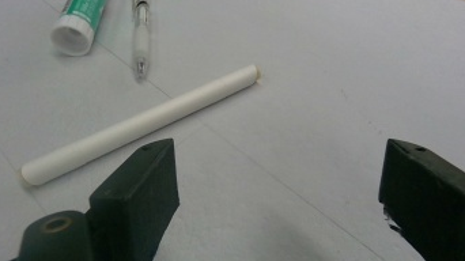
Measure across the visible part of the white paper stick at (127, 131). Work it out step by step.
Physical size: about 14.5 cm
Opposite edges: (23, 178), (259, 73)
Size in the image = sqrt((259 - 23)^2 + (178 - 73)^2) = 258 px
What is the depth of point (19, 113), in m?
0.182
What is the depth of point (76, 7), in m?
0.215
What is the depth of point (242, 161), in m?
0.167
